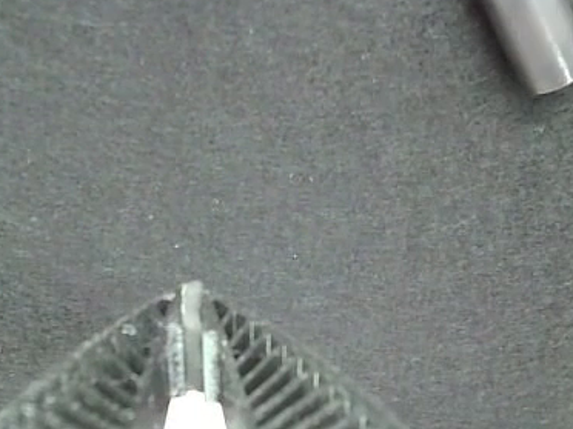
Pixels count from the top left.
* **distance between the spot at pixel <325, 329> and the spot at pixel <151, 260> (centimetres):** 5.7
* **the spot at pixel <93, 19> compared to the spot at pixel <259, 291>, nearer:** spot at pixel <93, 19>
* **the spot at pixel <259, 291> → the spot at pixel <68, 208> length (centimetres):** 6.0
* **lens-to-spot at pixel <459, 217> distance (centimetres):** 20.1
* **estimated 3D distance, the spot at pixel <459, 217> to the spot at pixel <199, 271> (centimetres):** 7.7
